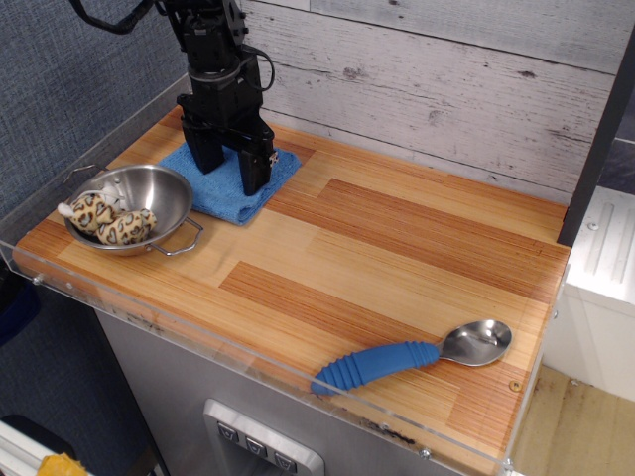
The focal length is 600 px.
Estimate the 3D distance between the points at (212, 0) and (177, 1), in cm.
2.3
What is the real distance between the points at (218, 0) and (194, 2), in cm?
2.2
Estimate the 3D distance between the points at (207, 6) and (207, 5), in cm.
0.3
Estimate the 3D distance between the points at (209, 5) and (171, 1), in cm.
2.5
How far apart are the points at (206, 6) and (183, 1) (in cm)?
1.8
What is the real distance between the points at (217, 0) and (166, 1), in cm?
3.5
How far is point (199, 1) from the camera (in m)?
0.391
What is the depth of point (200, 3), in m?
0.396
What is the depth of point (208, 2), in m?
0.393
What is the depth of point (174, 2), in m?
0.395
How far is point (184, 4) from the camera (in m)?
0.400
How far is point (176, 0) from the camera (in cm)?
38.9
